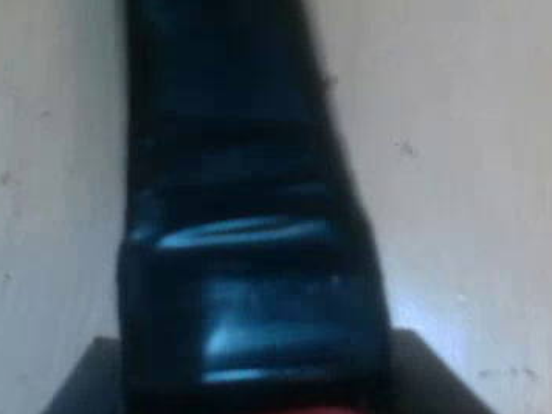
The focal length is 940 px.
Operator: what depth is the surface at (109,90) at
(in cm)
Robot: Around 23.8 cm
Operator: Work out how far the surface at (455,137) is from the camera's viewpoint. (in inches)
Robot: Around 9.1 in
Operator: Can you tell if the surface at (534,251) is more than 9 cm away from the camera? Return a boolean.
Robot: True
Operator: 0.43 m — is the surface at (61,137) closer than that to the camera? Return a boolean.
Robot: True
